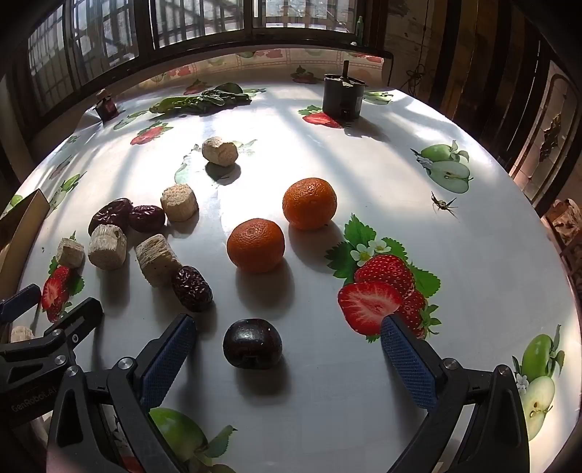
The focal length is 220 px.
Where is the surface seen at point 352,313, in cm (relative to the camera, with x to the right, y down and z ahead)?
(3.6, 3.4, 11.5)

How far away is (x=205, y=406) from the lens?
0.282 feet

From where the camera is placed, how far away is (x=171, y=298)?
0.119 meters

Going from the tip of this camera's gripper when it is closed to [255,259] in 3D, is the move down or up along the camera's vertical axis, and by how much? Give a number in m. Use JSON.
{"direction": "up", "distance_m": 0.032}

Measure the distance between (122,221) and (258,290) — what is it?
0.119 m

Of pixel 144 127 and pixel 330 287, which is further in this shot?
pixel 144 127

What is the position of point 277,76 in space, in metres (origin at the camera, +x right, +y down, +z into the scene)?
(-0.024, -0.420, 0.416)

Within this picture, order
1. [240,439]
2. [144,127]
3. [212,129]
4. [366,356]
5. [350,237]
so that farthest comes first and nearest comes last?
[144,127]
[212,129]
[350,237]
[366,356]
[240,439]

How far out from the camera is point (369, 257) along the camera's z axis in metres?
0.136

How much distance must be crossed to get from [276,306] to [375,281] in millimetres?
60

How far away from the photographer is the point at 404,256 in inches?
5.39

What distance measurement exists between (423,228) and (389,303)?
7.7 cm

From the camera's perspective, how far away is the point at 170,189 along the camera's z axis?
0.151 metres

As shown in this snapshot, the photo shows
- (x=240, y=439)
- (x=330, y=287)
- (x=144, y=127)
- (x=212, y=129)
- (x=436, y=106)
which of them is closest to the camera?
(x=240, y=439)

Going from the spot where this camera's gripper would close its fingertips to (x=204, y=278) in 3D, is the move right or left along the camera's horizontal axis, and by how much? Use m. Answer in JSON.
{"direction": "left", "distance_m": 0.051}

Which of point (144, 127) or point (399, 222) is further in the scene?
point (144, 127)

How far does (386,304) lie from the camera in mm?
118

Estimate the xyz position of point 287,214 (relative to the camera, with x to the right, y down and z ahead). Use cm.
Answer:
(0.0, -2.3, 13.9)

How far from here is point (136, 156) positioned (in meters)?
0.219

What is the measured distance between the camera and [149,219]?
0.450ft

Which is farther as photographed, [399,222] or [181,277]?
[399,222]

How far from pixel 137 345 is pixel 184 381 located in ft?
0.122

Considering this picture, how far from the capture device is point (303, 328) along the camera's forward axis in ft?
0.365

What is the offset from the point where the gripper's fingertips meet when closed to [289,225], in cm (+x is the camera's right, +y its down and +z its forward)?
(0.0, -5.4, 2.2)

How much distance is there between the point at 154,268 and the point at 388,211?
16.6 centimetres

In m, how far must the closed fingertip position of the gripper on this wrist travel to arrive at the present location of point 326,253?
0.043

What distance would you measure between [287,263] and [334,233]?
39 mm
